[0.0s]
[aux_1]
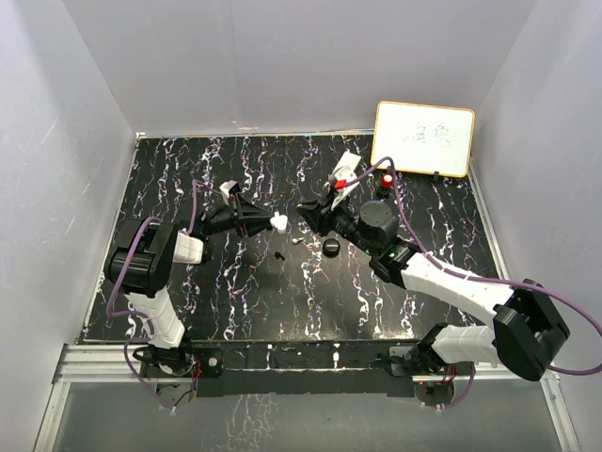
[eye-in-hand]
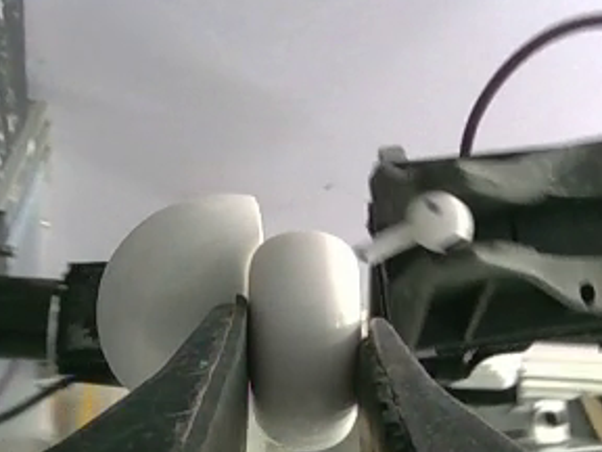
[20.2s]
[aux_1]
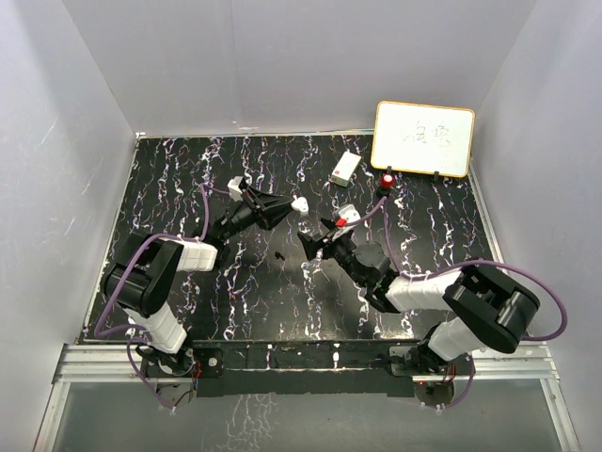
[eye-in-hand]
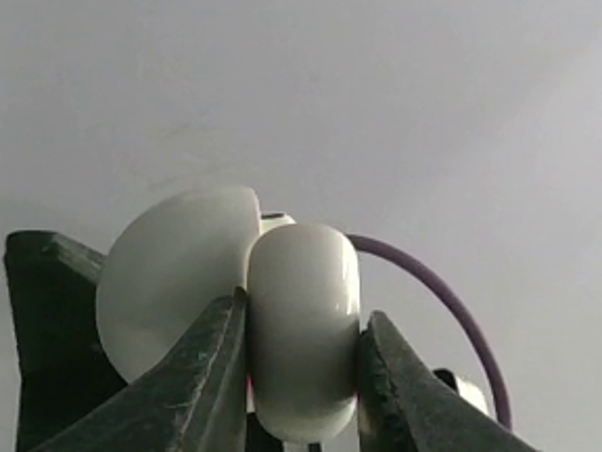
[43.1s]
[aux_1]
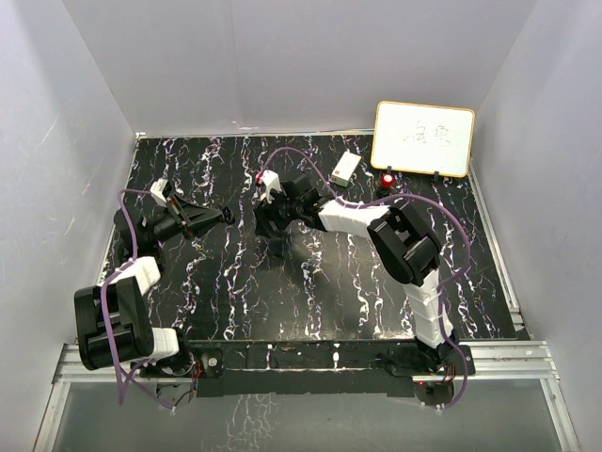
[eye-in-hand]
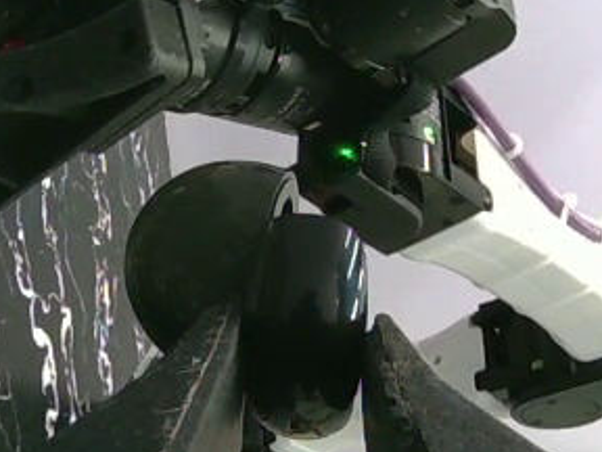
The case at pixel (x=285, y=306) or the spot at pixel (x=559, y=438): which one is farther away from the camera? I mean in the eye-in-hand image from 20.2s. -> It's the spot at pixel (x=559, y=438).
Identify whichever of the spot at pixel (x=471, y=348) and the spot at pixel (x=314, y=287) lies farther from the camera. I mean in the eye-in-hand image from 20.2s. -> The more distant is the spot at pixel (x=471, y=348).
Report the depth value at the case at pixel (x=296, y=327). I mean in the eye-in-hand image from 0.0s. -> I'd say 13.6 cm.
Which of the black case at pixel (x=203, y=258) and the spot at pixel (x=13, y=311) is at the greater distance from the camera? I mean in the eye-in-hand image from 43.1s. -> That would be the spot at pixel (x=13, y=311).
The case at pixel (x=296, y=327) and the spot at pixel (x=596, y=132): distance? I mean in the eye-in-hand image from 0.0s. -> Just about 80.6 cm.
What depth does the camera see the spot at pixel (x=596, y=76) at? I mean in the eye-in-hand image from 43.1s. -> Estimated at 85.8 cm.
